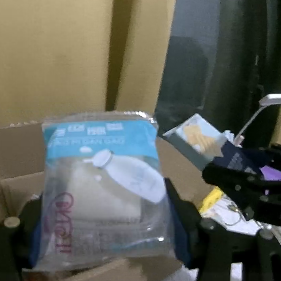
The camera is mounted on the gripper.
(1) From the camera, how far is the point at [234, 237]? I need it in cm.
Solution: About 7.7 cm from the camera.
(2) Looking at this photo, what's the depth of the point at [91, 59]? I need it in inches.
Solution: Estimated at 13.4 in.
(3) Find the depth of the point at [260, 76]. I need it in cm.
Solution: 99.3 cm, roughly.
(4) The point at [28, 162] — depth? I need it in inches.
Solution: Maybe 13.4 in.
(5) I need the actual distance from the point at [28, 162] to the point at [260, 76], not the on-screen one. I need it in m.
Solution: ~1.171 m
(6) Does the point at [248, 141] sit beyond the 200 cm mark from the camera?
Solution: no
